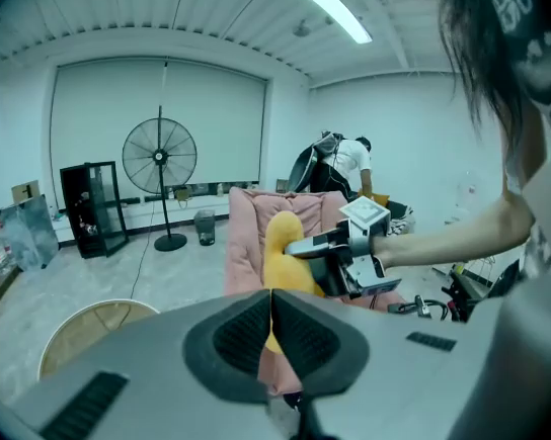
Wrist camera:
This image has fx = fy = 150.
Between the surface at (191, 87) and the surface at (361, 129), the one that comes first in depth is the surface at (191, 87).
Of the pair the surface at (185, 95) and the surface at (304, 109), the one farther out is the surface at (304, 109).
Between the surface at (191, 87) and the surface at (185, 95), the distance is 0.5ft.
The real-world distance between the surface at (194, 197) and the surface at (304, 109) is approximately 9.0ft.
